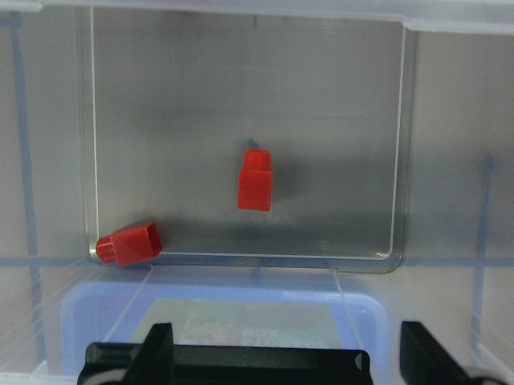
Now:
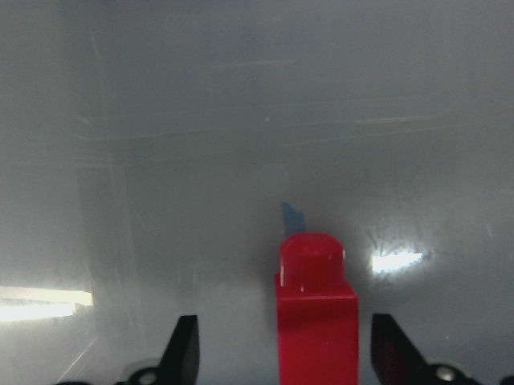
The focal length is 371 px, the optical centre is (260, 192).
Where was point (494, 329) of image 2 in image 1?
[342, 208]
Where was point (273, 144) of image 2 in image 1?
[248, 109]
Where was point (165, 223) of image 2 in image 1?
[194, 139]
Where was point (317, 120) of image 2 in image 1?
[269, 100]
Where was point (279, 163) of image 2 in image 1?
[249, 117]
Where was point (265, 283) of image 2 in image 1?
[237, 173]
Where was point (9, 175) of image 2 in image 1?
[125, 108]
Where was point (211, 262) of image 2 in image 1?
[213, 160]
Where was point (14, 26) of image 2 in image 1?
[138, 41]
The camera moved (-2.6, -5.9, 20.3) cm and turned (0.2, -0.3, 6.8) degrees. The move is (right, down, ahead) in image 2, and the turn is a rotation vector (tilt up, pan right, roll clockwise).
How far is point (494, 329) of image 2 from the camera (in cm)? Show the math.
Same point in image 1: (342, 208)
Lens distortion: small
Corrected for the turn = (342, 208) rotated by (-0.2, 0.3, -6.8) degrees = (345, 199)
Parallax in x = 345 - 494 = -149 px
Pixels from centre = 345 - 260 = 85 px
Depth = (focal length * move right - pixels from centre * move ahead) / parallax = (371 * (-2.6) - 85 * 20.3) / (-149) = (-964.6 - 1725.5) / (-149) = -2690.1 / (-149) = 18.1 cm
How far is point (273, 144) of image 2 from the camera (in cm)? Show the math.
Same point in image 1: (248, 109)
Lens distortion: small
Corrected for the turn = (248, 109) rotated by (-0.2, 0.3, -6.8) degrees = (240, 112)
Parallax in x = 240 - 273 = -33 px
Pixels from centre = 240 - 260 = -20 px
Depth = (focal length * move right - pixels from centre * move ahead) / parallax = (371 * (-2.6) - (-20) * 20.3) / (-33) = (-964.6 - (-406)) / (-33) = -558.6 / (-33) = 16.9 cm
